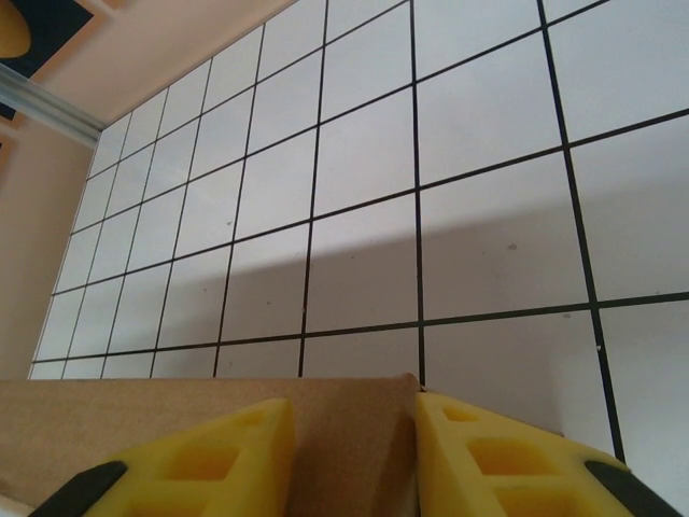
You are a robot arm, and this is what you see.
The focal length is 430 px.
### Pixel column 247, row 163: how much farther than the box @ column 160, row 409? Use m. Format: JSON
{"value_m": 0.309}

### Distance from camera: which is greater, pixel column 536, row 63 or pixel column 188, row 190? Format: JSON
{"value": "pixel column 188, row 190"}

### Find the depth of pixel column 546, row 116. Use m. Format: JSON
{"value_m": 0.272}

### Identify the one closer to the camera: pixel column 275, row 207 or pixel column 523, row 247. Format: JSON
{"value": "pixel column 523, row 247"}

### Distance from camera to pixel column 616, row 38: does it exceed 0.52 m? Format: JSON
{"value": false}

